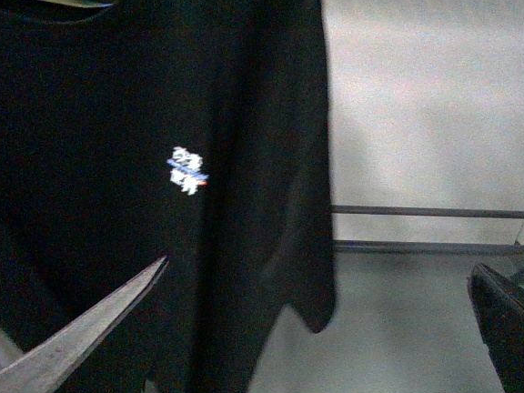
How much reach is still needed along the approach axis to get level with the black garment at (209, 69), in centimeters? approx. 16.4 cm
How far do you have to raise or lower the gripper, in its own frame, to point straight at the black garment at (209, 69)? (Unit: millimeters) up by 26 mm
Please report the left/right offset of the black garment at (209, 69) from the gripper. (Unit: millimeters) left by 58 mm
